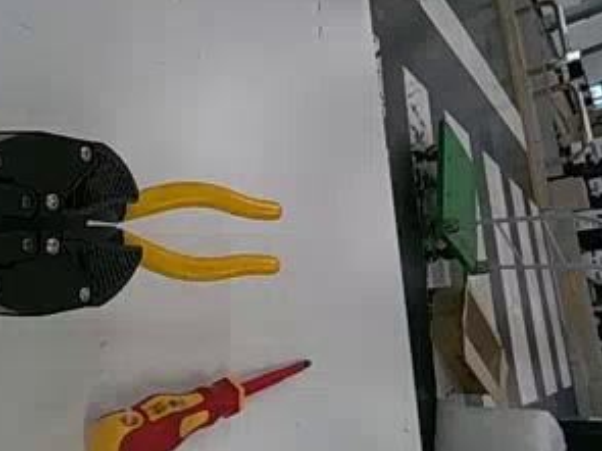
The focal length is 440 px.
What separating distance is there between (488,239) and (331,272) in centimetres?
380.3

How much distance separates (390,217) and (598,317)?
29.368 feet

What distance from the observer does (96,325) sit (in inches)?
9.41

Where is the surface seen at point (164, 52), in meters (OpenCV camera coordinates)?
(-0.101, -0.128, 0.318)

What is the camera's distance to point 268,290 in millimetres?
357

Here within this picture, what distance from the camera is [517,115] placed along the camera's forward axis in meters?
6.187

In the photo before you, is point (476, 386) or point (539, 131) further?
point (539, 131)

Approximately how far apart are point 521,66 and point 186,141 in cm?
730.8

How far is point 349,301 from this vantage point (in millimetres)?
451

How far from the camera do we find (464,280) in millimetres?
2559

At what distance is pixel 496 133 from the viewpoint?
4.895 m

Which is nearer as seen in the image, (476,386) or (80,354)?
(80,354)

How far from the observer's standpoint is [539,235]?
18.555 feet

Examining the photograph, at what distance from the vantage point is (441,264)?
9.189 ft

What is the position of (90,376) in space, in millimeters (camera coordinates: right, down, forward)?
(-112, 81, 231)

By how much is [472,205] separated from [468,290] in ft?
1.946

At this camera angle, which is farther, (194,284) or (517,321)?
(517,321)
